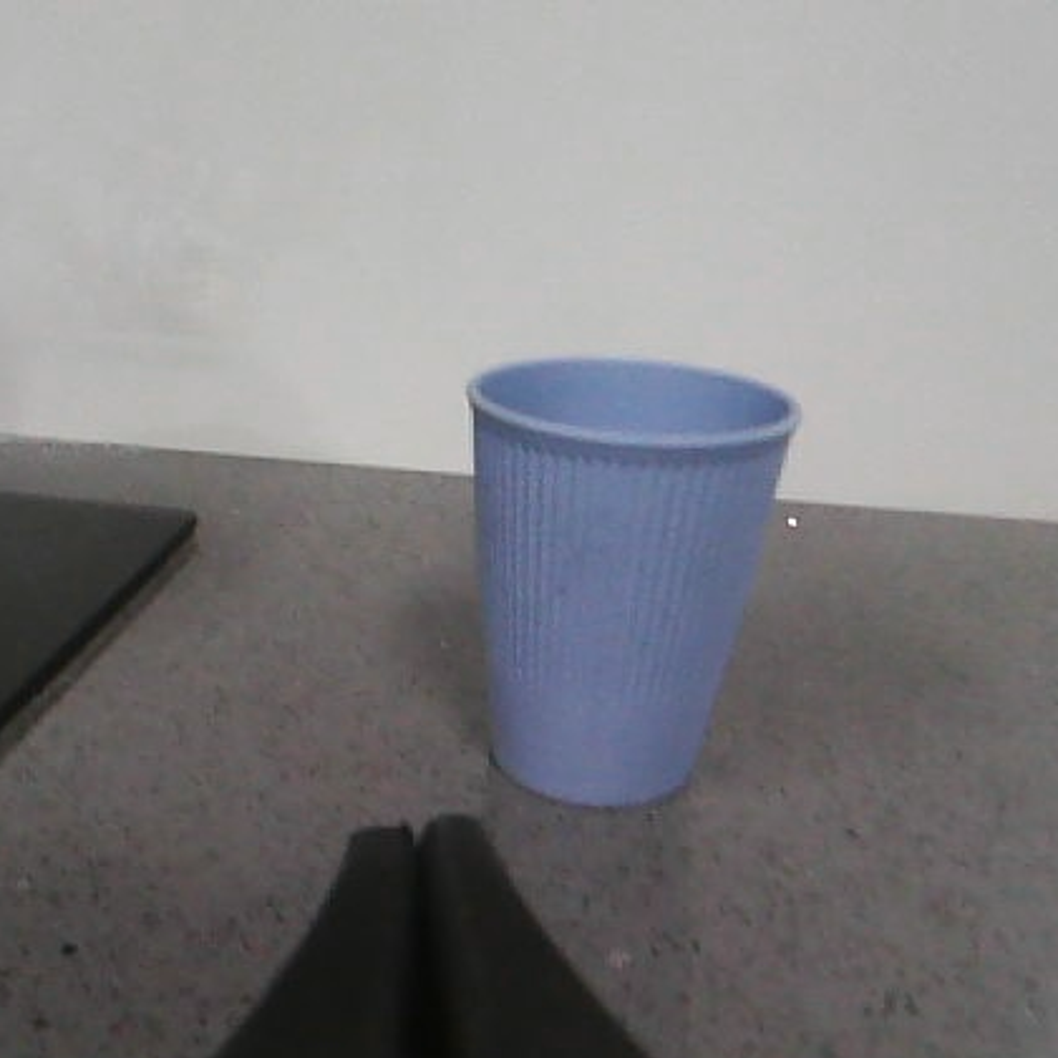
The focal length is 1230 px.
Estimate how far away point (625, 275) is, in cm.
53.9
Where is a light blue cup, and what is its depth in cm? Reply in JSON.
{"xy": [628, 580], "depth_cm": 28.8}
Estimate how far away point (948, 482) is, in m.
0.551
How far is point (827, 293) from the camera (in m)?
0.530
